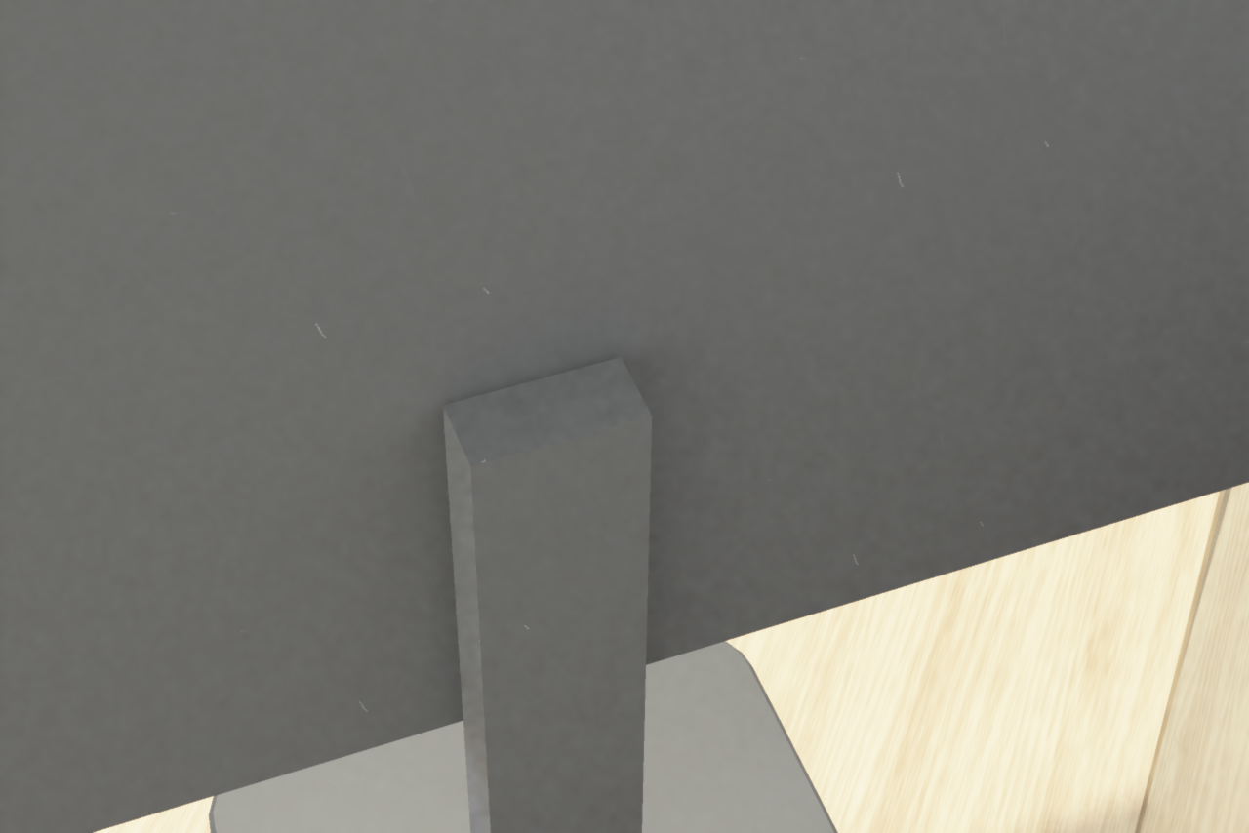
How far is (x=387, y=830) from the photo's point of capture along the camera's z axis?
0.970m

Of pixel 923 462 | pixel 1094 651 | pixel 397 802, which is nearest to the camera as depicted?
pixel 923 462

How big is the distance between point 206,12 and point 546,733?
12.10 inches

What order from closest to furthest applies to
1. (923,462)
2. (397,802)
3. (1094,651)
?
(923,462), (397,802), (1094,651)

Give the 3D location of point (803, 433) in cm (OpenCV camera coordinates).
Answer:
(5.7, 0.5, 82.3)

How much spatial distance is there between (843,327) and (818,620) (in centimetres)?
28.0

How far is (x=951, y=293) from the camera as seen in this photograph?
80.0cm

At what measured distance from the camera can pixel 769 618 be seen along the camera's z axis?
0.890m

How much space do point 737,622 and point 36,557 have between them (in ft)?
0.840

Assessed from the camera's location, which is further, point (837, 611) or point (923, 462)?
point (837, 611)

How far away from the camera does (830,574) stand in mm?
885

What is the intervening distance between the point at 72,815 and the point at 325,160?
268mm

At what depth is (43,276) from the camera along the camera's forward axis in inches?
26.03

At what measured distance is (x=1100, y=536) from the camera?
1.082m

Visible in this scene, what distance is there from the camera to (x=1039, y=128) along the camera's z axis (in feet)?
2.496

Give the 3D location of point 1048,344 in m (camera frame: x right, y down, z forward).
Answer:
(0.137, -0.023, 0.837)

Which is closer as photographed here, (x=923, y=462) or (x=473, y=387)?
(x=473, y=387)

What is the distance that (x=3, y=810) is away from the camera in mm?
811

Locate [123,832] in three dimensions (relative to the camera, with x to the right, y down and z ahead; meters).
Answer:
(-0.189, 0.157, 0.980)

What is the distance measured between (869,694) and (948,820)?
0.064 metres

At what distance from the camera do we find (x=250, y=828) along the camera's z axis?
97.0 centimetres

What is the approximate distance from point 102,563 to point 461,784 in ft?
0.891
